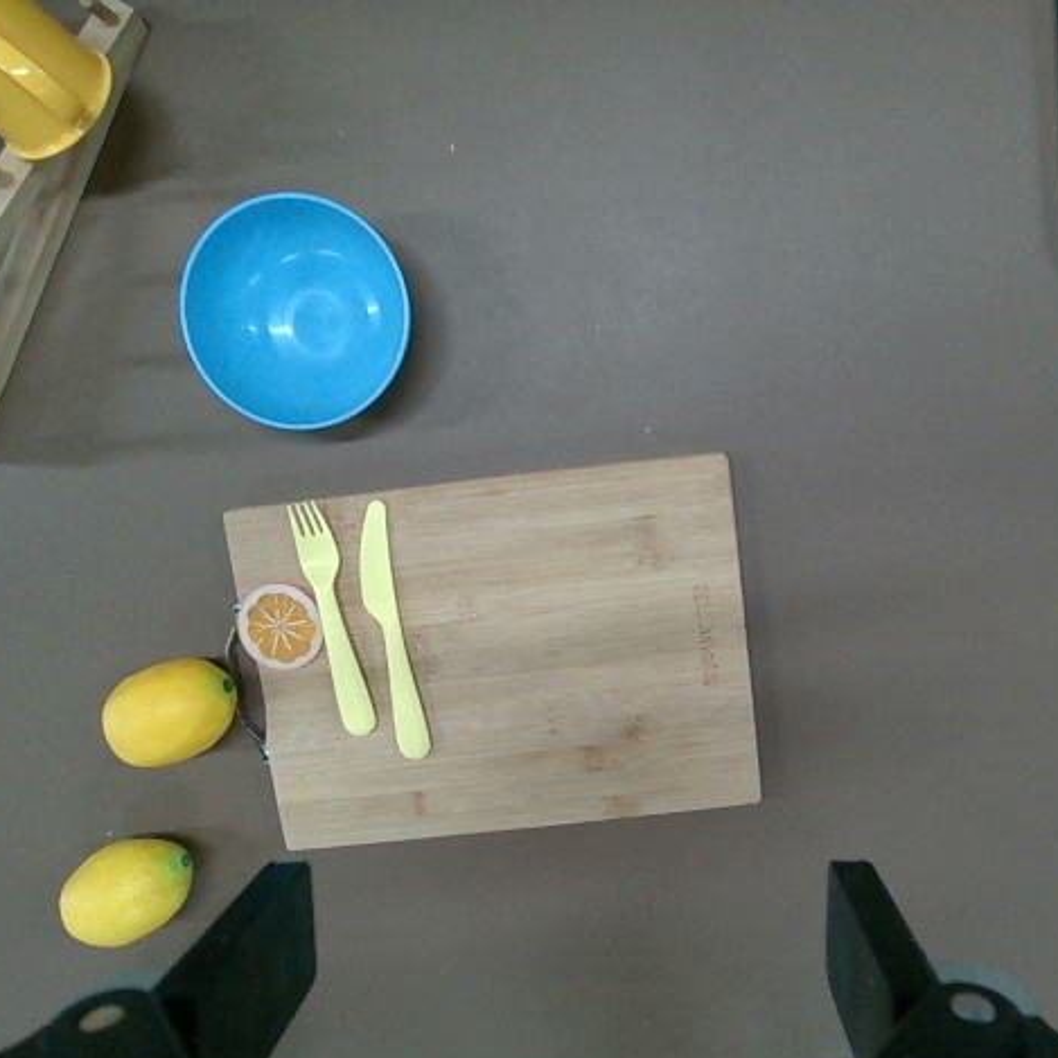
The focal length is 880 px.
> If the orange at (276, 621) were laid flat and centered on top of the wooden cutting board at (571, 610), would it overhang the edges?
No.
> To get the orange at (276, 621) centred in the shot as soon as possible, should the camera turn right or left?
Left.
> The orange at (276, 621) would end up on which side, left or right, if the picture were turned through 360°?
Left.
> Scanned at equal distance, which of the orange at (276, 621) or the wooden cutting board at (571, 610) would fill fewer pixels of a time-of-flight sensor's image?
The orange.
